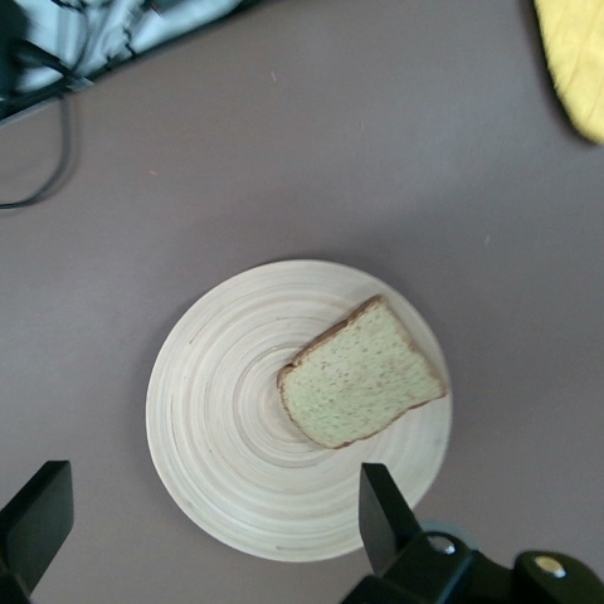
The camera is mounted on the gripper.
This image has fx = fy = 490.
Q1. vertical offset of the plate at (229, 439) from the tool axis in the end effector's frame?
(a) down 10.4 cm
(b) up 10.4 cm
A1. (a) down 10.4 cm

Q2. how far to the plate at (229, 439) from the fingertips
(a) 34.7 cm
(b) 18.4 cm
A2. (a) 34.7 cm

